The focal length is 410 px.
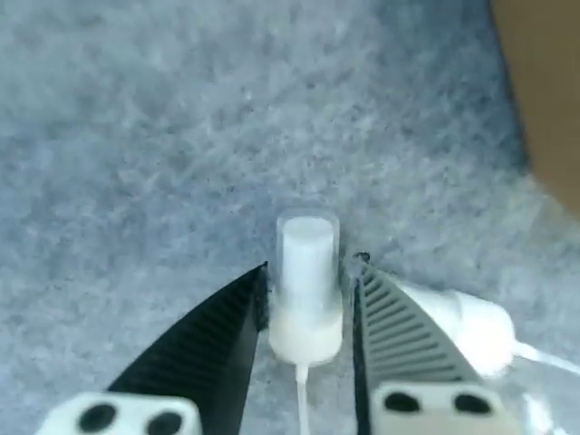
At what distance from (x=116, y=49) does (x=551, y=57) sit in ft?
0.306

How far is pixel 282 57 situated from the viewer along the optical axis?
0.098 m

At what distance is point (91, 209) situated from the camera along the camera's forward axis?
0.393 ft

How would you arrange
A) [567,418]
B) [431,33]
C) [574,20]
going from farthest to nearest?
[567,418]
[431,33]
[574,20]

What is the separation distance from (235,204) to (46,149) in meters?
0.053

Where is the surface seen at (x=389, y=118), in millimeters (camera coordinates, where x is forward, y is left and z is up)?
(105, -26, 25)

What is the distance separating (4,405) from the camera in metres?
0.166

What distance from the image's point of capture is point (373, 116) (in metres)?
0.105

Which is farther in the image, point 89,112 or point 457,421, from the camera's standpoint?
point 89,112

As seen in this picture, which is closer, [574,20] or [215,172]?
[574,20]

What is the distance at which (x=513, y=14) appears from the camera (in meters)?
0.083

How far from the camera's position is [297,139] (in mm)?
108

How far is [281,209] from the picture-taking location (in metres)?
0.119

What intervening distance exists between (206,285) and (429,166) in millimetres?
77

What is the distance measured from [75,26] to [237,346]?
8.5 centimetres

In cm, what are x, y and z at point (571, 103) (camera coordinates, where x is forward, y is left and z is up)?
(7.6, -5.2, 2.1)

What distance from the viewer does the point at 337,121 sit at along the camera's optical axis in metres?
0.106

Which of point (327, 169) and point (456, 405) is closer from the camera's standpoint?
point (456, 405)

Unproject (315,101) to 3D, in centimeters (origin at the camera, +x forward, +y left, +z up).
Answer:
(10.3, -0.7, 2.9)

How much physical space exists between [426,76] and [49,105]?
0.312 ft

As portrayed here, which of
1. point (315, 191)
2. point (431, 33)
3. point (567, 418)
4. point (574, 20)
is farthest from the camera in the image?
point (567, 418)

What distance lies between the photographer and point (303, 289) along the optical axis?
0.384 feet

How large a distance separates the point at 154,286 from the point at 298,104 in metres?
0.075
